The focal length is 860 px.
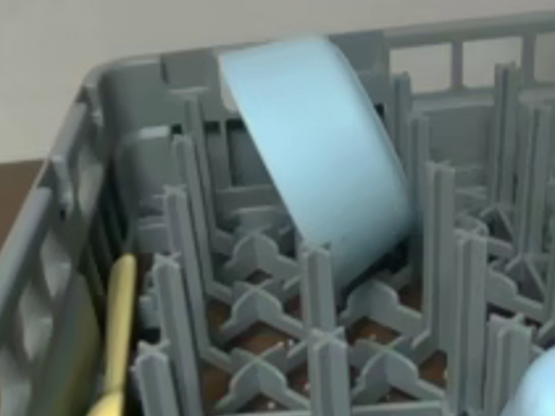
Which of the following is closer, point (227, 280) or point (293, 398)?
point (293, 398)

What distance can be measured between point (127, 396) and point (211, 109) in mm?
205

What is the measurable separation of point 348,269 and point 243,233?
12.8 centimetres

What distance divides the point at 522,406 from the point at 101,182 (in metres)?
0.30

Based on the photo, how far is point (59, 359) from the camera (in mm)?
320

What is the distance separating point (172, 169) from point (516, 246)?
0.654ft

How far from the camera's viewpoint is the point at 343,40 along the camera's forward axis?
48.4 centimetres

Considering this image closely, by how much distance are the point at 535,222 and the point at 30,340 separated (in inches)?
9.82

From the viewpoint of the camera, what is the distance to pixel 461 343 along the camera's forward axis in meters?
0.33

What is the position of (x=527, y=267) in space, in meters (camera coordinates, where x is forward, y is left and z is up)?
(0.412, -0.117, -0.029)

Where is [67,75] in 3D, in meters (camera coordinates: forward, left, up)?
(0.597, 0.148, 0.093)

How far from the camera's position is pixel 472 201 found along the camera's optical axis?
47.9 cm

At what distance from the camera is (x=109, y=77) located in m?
0.47

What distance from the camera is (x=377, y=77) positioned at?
48.9 centimetres

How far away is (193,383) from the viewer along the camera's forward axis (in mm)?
327

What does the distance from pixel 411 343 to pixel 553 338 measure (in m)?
0.06

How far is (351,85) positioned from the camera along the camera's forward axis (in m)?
0.36

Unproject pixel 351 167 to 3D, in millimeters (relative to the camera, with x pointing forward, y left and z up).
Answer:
(349, -29, 16)

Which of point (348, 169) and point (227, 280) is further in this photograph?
point (227, 280)

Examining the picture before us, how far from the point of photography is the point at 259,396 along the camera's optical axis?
1.167ft
